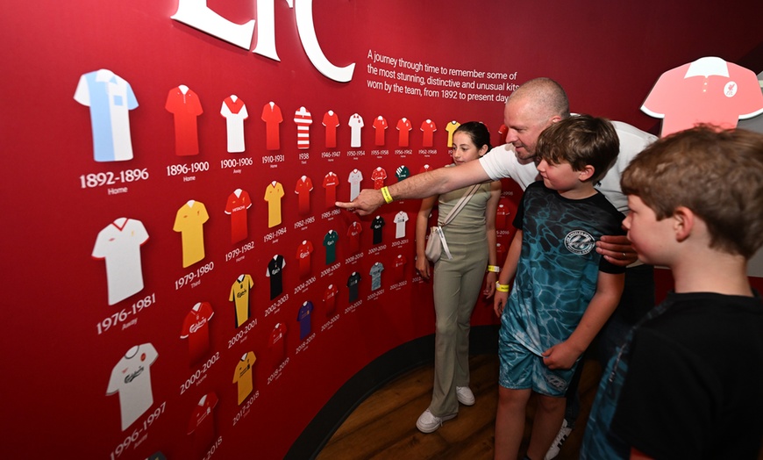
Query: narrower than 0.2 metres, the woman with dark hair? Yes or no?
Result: No
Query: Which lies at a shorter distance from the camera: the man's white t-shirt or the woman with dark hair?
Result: The man's white t-shirt
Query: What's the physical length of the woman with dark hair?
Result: 1.44 metres
